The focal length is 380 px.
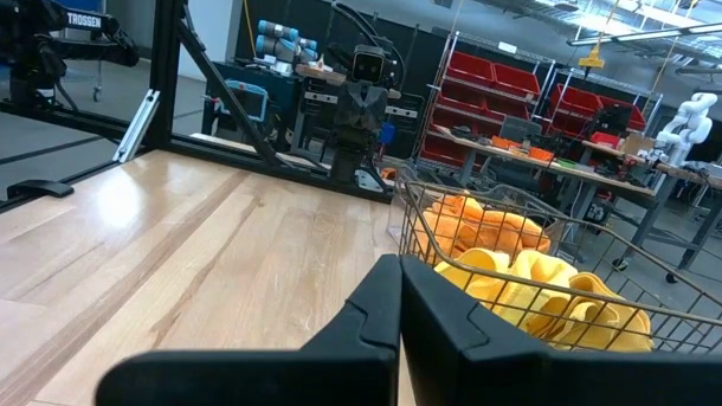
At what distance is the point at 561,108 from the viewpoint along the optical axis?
3.980 metres

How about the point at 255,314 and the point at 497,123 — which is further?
the point at 497,123

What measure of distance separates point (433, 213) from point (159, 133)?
0.526 metres

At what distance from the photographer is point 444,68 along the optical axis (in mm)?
3876

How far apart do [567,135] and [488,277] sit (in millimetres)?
3998

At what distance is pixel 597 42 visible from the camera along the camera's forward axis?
13.385 feet

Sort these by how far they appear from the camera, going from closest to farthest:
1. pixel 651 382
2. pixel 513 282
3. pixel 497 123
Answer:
pixel 651 382, pixel 513 282, pixel 497 123

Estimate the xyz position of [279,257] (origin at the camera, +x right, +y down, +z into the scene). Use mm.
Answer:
(-99, 66, 467)

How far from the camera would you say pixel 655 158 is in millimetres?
3164

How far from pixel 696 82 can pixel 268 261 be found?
554.4 centimetres

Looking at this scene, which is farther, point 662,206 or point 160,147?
point 662,206

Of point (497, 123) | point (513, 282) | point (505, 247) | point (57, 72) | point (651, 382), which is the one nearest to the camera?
point (651, 382)

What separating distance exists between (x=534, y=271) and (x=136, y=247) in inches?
16.16

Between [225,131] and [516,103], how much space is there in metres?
2.936

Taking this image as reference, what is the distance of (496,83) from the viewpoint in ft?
12.818

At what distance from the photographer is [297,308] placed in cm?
38.1

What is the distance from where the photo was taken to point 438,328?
0.223 feet

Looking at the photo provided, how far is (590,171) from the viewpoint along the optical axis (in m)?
3.237

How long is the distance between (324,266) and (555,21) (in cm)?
462.9

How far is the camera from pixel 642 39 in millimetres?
4060

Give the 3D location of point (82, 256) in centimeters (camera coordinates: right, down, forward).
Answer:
(-27.1, 5.2, 36.9)

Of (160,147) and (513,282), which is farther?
(160,147)

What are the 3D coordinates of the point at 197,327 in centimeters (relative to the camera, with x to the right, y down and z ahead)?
(-13.7, 10.4, 31.9)
